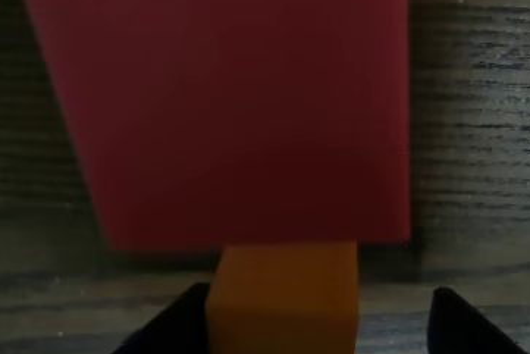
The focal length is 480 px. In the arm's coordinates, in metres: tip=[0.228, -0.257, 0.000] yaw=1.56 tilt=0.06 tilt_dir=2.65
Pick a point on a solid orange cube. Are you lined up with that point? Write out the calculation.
Solid orange cube: at (284, 301)
Spot straight below the gripper: (318, 315)
Error right in the picture ~ -0.005 m
Error up in the picture ~ 0.013 m
Picture right, in the arm's axes = (cos(yaw), sin(yaw)) = (cos(1.56), sin(1.56)) = (0.011, 1.000)
Picture up, in the arm's axes = (-sin(yaw), cos(yaw)) = (-1.000, 0.011)
Move = error right * picture right + error up * picture up = -0.005 * (0.011, 1.000) + 0.013 * (-1.000, 0.011) = (-0.013, -0.005) m
Goal = tip + move = (0.228, -0.257) + (-0.013, -0.005) = (0.215, -0.262) m
Distance to move = sqrt((-0.013)**2 + (-0.005)**2) = 0.014 m
Lined up (within 0.02 m)? 0.014 < 0.02, so yes
